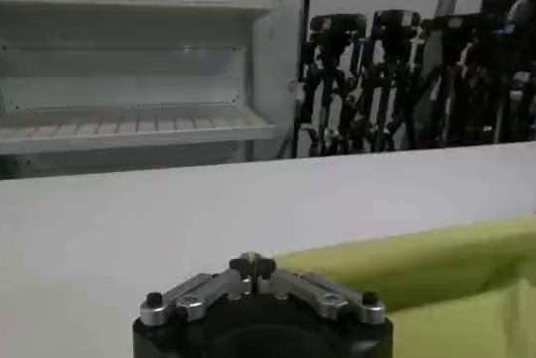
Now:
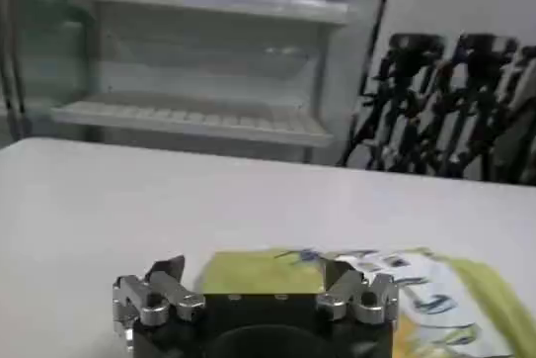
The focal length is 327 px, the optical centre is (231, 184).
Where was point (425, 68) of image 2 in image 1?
[351, 47]
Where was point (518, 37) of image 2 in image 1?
[418, 11]
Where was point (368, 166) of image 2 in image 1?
[311, 151]
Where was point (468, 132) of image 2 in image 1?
[392, 103]
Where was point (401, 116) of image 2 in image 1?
[335, 96]
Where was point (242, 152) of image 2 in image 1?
[182, 157]
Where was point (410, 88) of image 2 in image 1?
[338, 68]
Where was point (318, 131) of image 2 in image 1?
[258, 122]
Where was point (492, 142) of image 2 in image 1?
[412, 110]
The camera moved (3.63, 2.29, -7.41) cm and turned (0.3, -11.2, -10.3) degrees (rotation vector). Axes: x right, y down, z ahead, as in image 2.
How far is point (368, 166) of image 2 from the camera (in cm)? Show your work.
In image 1: (311, 151)
Lens distortion: small
With the camera's turn undone = (311, 151) rotated by (-0.3, 11.2, 10.3) degrees = (388, 172)
Disparity in x = 388 − 368 = 20 px
Pixels from centre = 388 − 231 = 157 px
Depth = (focal length × move right − pixels from centre × move ahead) ÷ disparity = (327 × 3.63 − 157 × (-7.41)) ÷ 20 = (1187.01 − (-1163.37)) ÷ 20 = 2350.38 ÷ 20 = 117.5 cm
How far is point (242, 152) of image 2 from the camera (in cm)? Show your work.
In image 1: (182, 157)
Lens distortion: small
With the camera's turn undone = (182, 157) rotated by (-0.3, 11.2, 10.3) degrees = (251, 156)
Disparity in x = 251 − 242 = 9 px, too small to triangulate
Depth by eye ≈ 143.0 cm
